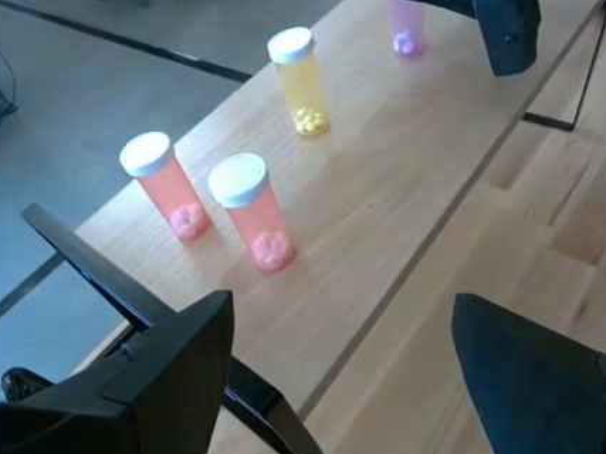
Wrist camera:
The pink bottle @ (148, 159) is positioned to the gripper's left.
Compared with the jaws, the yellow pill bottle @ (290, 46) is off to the left.
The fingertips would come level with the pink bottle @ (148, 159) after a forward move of 12.4cm.
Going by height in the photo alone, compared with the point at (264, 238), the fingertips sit lower.
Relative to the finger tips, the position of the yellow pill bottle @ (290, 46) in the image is higher.
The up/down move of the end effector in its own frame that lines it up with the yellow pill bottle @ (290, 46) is 6.8cm up.
